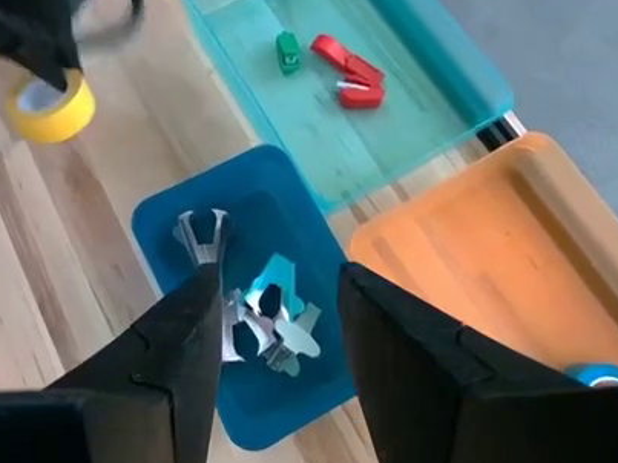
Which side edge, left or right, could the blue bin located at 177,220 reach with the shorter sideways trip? left
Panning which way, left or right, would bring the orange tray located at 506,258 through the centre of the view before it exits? right
